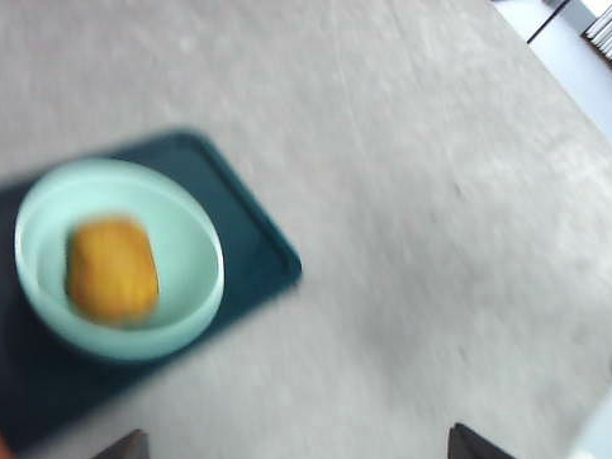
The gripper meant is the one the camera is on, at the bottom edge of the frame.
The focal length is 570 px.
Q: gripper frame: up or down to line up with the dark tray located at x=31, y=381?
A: Down.
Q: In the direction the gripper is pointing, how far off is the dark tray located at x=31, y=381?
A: 8.0 inches.
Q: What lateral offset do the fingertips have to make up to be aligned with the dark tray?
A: 6.4 inches left.
